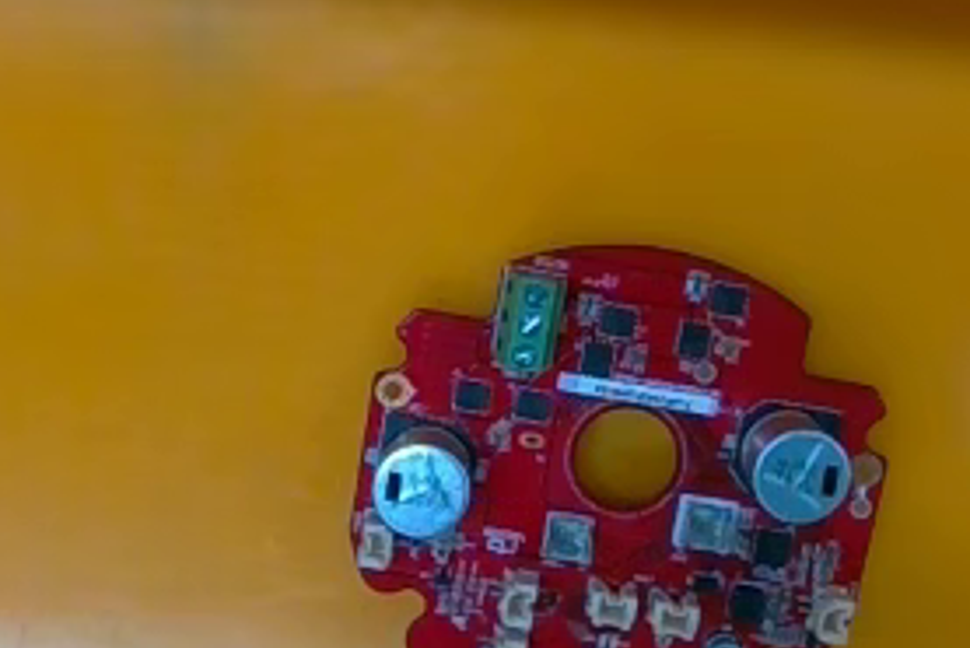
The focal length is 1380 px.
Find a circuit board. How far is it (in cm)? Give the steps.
Location: (470, 474)
Opposite edges: (365, 451), (865, 539)
Span in the image = √((865 - 365)² + (539 - 451)²) = 508 px
True span ≈ 9.1 cm
Distance from the camera = focal length · true span / span in the image = 1380 · 9.1 / 508 = 24.7 cm
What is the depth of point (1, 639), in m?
0.269
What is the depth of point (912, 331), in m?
0.242
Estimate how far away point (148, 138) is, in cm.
23.5
